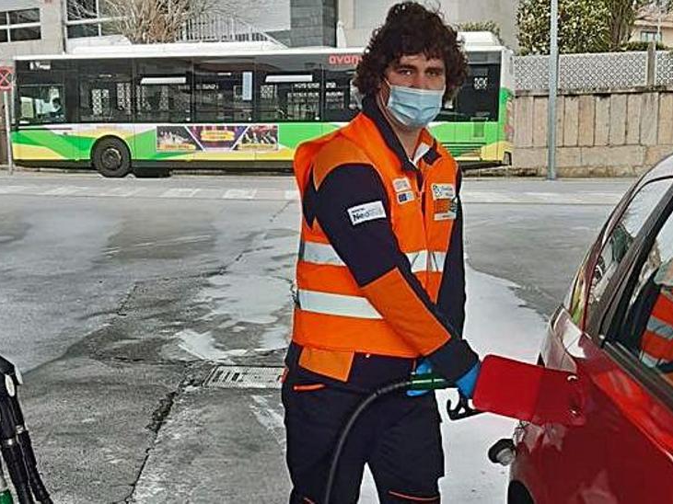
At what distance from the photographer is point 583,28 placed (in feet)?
77.3

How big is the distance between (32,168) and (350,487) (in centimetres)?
2116

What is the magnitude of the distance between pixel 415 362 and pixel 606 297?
542 mm

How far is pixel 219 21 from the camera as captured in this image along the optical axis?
27.3 metres

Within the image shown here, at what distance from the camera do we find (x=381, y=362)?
2.60m

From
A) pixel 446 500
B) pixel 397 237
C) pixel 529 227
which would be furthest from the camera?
pixel 529 227

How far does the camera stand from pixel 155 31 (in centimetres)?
2513

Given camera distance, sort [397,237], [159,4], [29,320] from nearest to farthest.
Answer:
[397,237]
[29,320]
[159,4]

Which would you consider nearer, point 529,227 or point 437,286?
point 437,286

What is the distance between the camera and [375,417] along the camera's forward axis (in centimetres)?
262

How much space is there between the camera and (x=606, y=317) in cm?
247

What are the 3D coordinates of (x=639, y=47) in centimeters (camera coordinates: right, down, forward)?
(775, -524, 2418)

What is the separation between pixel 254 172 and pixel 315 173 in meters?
18.7

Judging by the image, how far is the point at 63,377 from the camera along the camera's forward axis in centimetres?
566

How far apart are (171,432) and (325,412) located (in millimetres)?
2275

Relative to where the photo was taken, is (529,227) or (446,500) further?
(529,227)

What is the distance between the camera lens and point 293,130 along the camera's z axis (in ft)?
63.9

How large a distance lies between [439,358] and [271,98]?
17441mm

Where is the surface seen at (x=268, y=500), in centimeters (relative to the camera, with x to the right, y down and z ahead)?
(-28, 104, 392)

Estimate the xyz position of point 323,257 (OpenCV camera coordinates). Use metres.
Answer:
(-0.04, 0.02, 2.60)

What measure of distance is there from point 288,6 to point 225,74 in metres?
8.75

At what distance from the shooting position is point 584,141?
22052 millimetres

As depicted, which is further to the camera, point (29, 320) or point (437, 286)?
point (29, 320)
